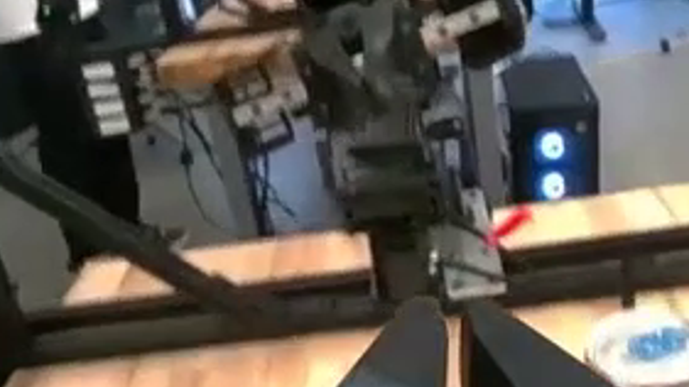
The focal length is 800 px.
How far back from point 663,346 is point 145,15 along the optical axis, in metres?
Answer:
about 1.85 m
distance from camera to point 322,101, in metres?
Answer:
about 0.48 m
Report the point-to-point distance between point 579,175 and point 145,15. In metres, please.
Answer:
about 1.24 m
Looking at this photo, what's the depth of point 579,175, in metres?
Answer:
about 2.12 m
